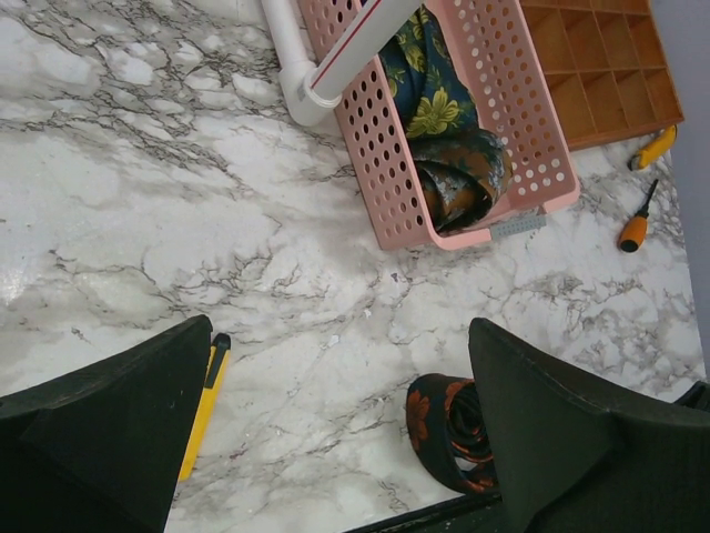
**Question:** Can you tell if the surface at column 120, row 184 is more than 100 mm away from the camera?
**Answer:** Yes.

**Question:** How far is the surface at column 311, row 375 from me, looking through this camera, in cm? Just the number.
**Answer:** 35.3

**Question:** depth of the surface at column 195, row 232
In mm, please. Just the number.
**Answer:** 324

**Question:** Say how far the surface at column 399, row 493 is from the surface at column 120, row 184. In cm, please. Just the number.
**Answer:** 33.4

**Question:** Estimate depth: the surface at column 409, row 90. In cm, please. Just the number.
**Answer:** 35.5

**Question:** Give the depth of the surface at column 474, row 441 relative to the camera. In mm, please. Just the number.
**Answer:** 377

